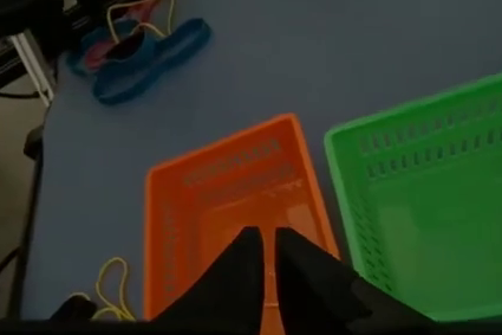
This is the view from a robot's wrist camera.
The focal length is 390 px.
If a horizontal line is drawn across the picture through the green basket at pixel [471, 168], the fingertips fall below it.
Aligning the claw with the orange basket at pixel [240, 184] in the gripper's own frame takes 0.3 inches left and 2.0 inches down.
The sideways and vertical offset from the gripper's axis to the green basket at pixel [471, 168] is 5.2 inches right and 0.9 inches down.
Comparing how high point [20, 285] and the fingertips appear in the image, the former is lower.
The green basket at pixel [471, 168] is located 7.2 inches from the end effector's fingertips.
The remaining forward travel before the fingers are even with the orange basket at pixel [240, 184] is 6.6 inches.
